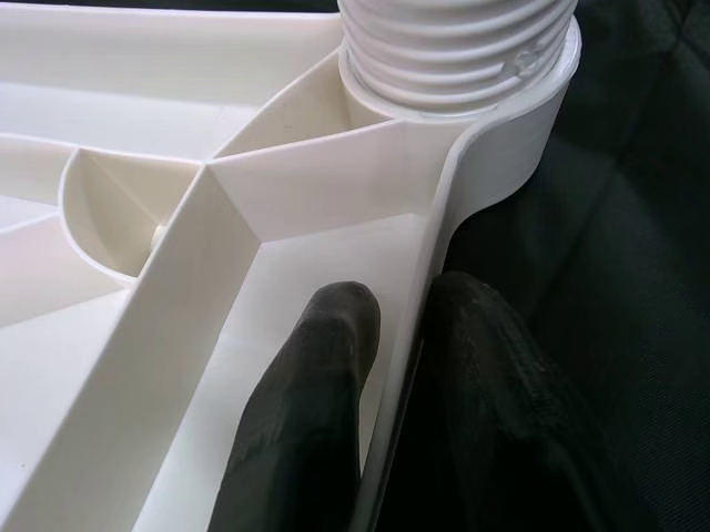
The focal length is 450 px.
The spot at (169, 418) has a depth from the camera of five inches.
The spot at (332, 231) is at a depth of six inches.
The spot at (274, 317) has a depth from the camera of five inches.
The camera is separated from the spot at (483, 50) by four inches.
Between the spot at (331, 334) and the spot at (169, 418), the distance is three inches.
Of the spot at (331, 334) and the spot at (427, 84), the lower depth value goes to the spot at (331, 334).
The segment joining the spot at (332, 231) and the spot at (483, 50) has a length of three inches.
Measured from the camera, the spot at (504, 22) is three inches away.
